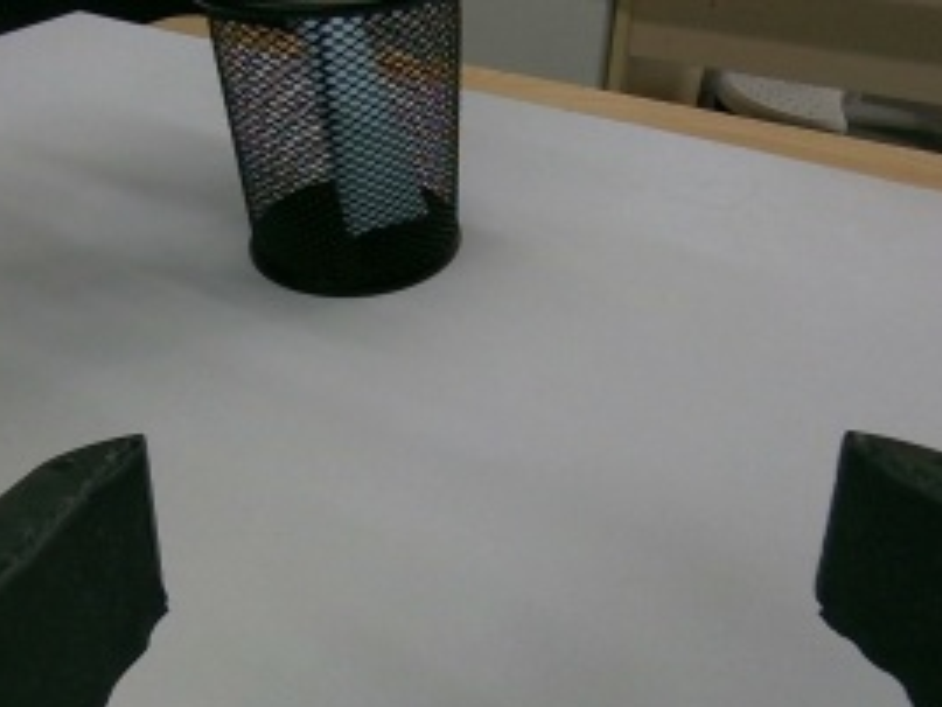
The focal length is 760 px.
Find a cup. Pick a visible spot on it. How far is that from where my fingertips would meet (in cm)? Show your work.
Where the fingertips would meet: pixel (482, 463), depth ≈ 11.2 cm
Cup: pixel (337, 71), depth ≈ 22.3 cm
Ahead = object depth − fingertip depth = 22.3 − 11.2 = 11.1 cm
Right of the fingertips ≈ -3.4 cm
Down from the fingertips ≈ -10.8 cm
Distance = √(ahead² + right² + down²) = √(11.1² + (-3.4)² + (-10.8)²) = 15.9 cm
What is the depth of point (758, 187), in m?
0.331
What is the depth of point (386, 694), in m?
0.162
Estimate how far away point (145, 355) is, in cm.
25.3
